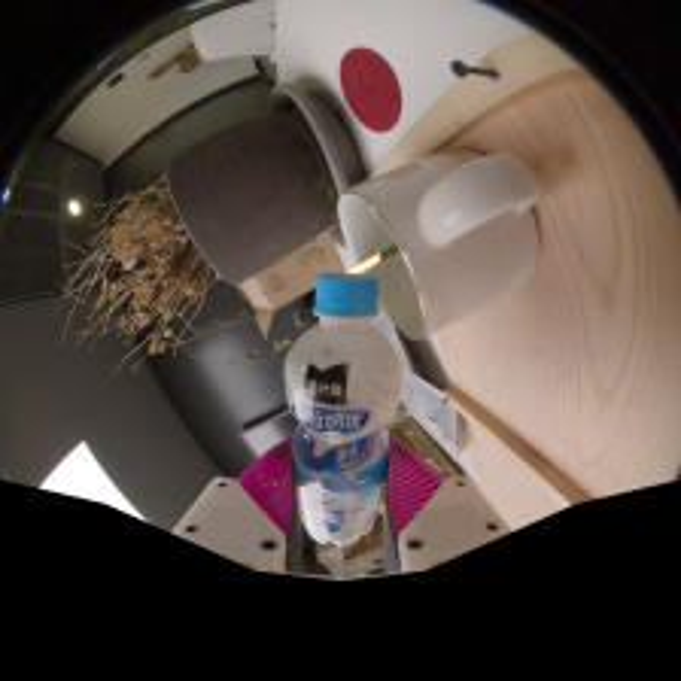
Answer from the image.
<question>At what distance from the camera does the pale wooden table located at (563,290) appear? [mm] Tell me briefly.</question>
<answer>Around 99 millimetres.</answer>
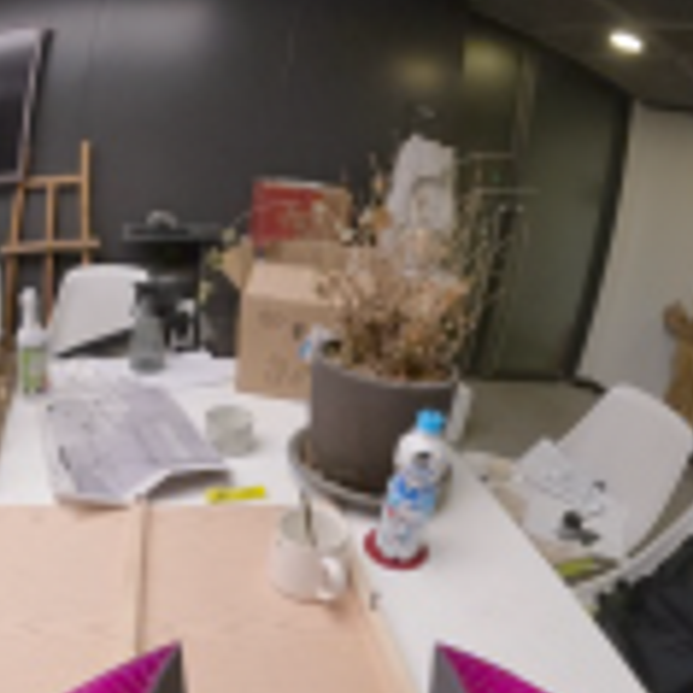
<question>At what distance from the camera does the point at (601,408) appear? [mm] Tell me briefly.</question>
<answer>Around 1497 millimetres.</answer>
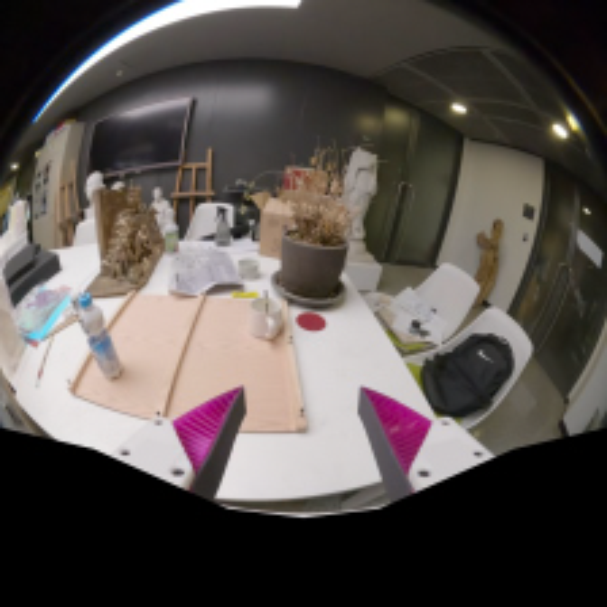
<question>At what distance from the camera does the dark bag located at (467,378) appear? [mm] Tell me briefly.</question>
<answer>Around 766 millimetres.</answer>
